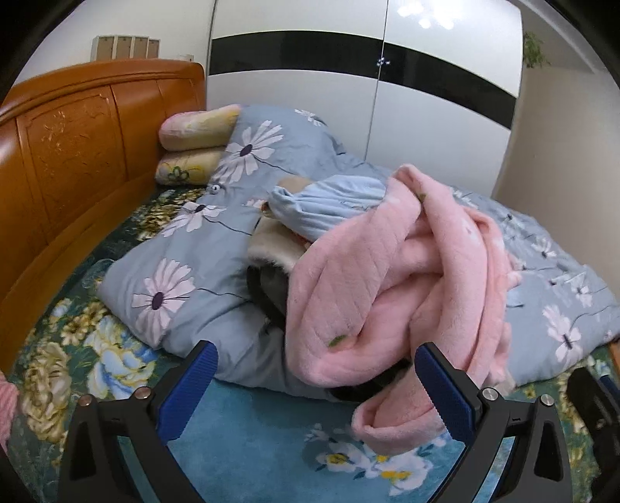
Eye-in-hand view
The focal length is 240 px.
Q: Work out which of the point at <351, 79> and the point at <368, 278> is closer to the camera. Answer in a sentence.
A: The point at <368, 278> is closer to the camera.
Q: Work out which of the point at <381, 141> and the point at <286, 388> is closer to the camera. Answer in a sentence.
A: The point at <286, 388> is closer to the camera.
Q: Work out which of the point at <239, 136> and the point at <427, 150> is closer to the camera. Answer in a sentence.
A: The point at <239, 136> is closer to the camera.
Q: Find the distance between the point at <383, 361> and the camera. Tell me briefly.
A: Roughly 0.182m.
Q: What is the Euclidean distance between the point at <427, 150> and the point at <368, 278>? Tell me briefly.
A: approx 1.451m
